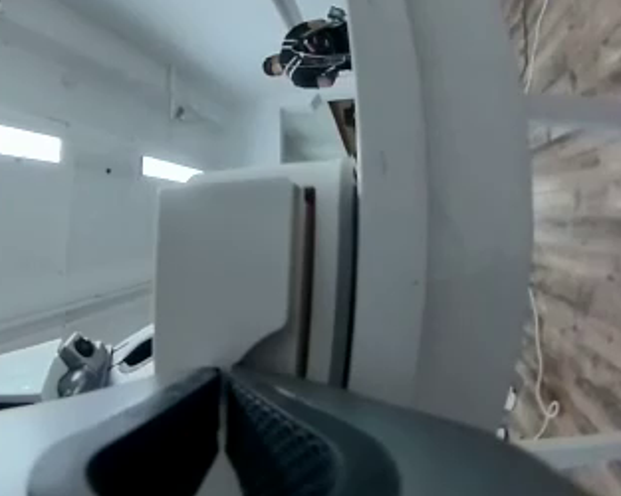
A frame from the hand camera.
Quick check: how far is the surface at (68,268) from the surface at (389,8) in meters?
3.27 m
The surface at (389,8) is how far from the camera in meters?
0.10 m
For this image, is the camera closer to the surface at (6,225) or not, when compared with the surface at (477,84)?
No
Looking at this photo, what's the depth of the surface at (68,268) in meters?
2.32 m
